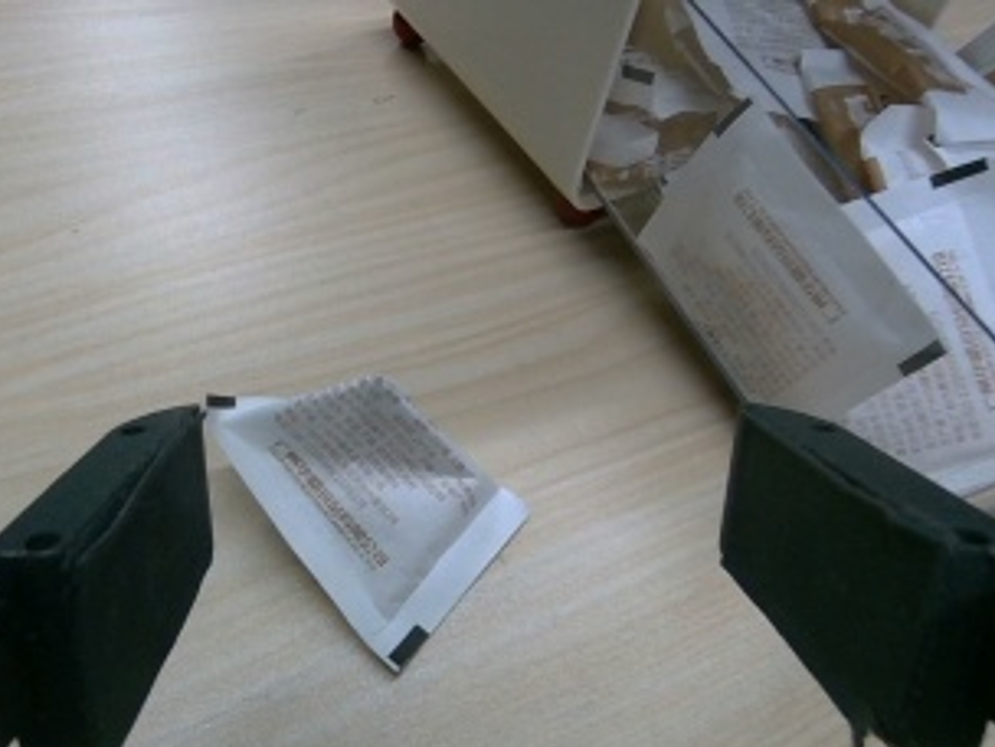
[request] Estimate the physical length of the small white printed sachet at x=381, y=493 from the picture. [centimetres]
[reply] The physical length of the small white printed sachet at x=381, y=493 comes to roughly 6.0cm.
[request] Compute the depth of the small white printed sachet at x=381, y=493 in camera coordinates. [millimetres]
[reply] The camera is separated from the small white printed sachet at x=381, y=493 by 156mm.
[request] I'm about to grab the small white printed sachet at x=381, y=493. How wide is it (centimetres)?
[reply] For the small white printed sachet at x=381, y=493, the width is 3.9cm.
